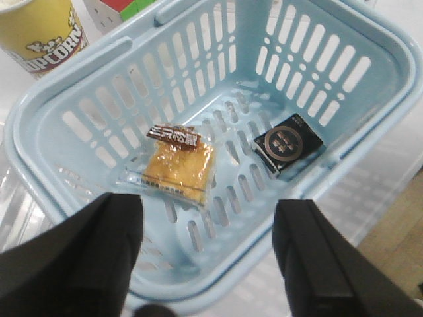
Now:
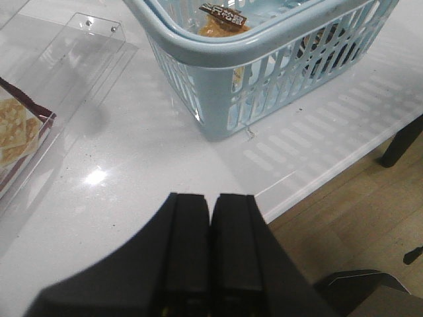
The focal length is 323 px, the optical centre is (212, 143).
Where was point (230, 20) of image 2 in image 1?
[183, 142]
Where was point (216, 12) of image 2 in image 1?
[166, 136]
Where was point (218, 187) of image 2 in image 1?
out of view
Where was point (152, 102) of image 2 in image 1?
hidden
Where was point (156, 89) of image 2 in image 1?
hidden
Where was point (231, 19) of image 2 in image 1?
[184, 140]
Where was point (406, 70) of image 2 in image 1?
[370, 151]
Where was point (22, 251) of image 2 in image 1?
out of view
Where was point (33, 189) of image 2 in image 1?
out of view
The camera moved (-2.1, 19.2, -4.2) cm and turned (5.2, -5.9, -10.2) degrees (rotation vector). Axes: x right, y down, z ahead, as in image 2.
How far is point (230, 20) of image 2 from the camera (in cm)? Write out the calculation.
Match in image 1: (183, 142)
Lens distortion: small
With the camera's turn undone = (183, 142) rotated by (-5.2, 5.9, 10.2) degrees = (214, 169)
Disparity in y = 169 - 20 = 149 px
Pixels from centre = 169 - 143 = 26 px
Depth = (focal length * move down - pixels from centre * move ahead) / disparity = (323 * 19.2 - 26 * (-4.2)) / 149 = (6201.6 - (-109.2)) / 149 = 6310.8 / 149 = 42.4 cm
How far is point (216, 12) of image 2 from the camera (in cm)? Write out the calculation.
Match in image 1: (166, 136)
Lens distortion: small
With the camera's turn undone = (166, 136) rotated by (-5.2, 5.9, 10.2) degrees = (199, 160)
Disparity in y = 160 - 12 = 148 px
Pixels from centre = 160 - 143 = 17 px
Depth = (focal length * move down - pixels from centre * move ahead) / disparity = (323 * 19.2 - 17 * (-4.2)) / 148 = (6201.6 - (-71.4)) / 148 = 6273 / 148 = 42.4 cm
